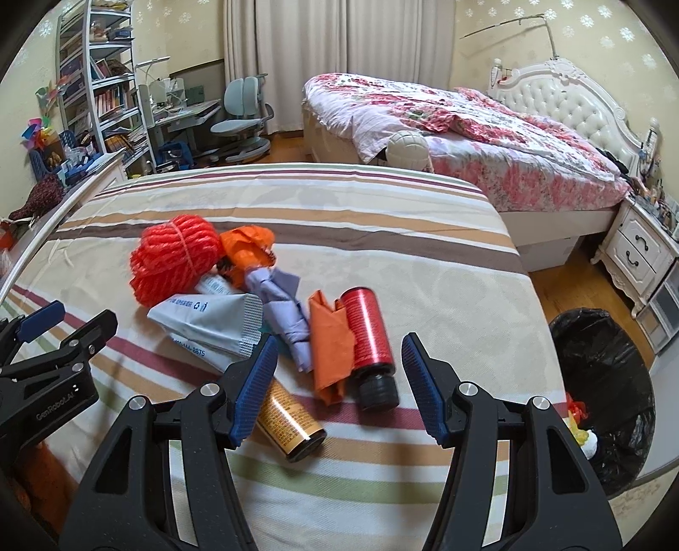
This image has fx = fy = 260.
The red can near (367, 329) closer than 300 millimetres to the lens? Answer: Yes
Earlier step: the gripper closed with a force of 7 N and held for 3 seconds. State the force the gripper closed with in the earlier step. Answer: 7 N
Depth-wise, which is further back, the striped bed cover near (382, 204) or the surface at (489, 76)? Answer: The surface at (489, 76)
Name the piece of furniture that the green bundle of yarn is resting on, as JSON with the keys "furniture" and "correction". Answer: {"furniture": "table", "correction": "The bundle of yarn is red, not green."}
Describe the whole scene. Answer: A gripper with black and blue fingers is facing a small pile of colorful items on a surface covered with a striped cloth. Behind it is a bedroom with a floral-covered bed, a tufted white headboard, a desk with a chair, and a full shelf. A bin with a black liner stands to the right.
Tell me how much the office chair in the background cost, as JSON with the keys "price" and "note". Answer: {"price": null, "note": "The photo doesn't show what the chair cost, so I can't tell."}
